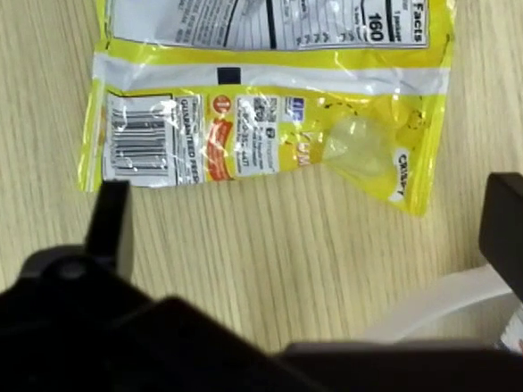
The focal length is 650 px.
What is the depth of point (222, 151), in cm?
28.2
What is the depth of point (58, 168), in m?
0.33
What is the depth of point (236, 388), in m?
0.08
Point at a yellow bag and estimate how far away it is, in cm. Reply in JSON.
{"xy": [273, 73], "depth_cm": 27.0}
